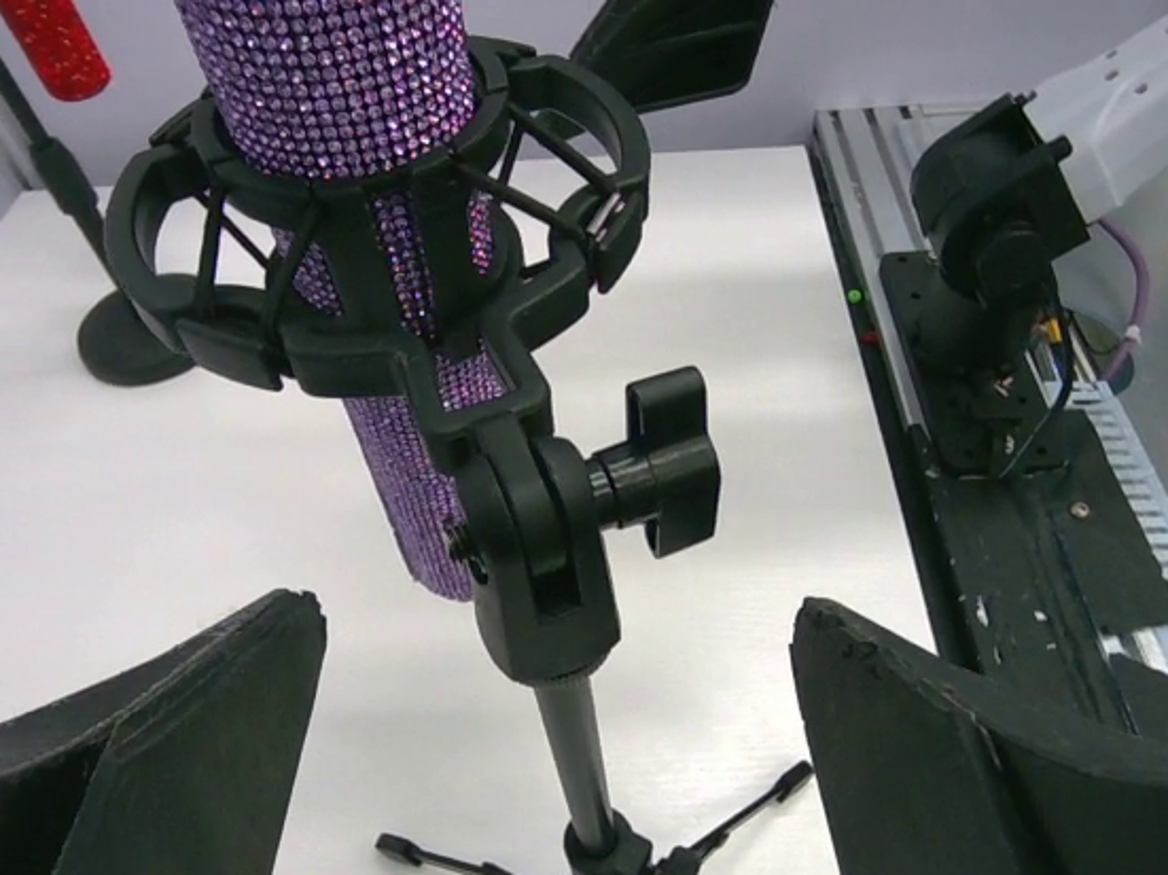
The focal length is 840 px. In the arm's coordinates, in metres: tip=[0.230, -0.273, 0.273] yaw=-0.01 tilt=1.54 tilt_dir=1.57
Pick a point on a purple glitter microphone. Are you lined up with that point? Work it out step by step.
Purple glitter microphone: pixel (333, 90)
Going straight down, the gripper lands at: (555, 614)
Error right in the picture ≈ -0.023 m
Error up in the picture ≈ 0.045 m
Picture right, in the arm's axes = (cos(yaw), sin(yaw)) = (cos(-0.01), sin(-0.01)) = (1.000, -0.010)
Picture up, in the arm's axes = (-sin(yaw), cos(yaw)) = (0.010, 1.000)
Move = error right × picture right + error up × picture up = -0.023 × (1.000, -0.010) + 0.045 × (0.010, 1.000) = (-0.023, 0.045) m
New position = tip + move = (0.230, -0.273) + (-0.023, 0.045) = (0.207, -0.228) m
Length of the move = √((-0.023)² + 0.045²) = 0.051 m
Lined up (within 0.02 m)? 0.051 ≥ 0.02, so no
